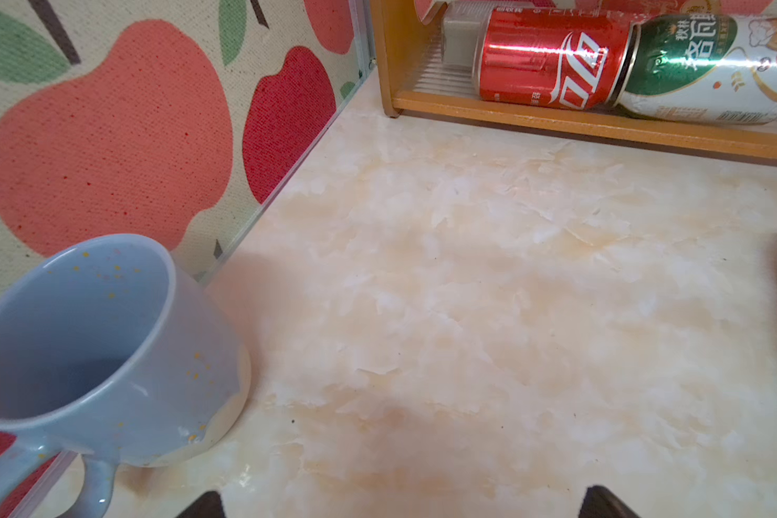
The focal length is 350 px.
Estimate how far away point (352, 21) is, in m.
0.465
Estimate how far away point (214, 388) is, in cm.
17.7
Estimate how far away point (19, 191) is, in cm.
20.7
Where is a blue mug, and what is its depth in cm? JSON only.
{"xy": [102, 346], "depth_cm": 20.3}
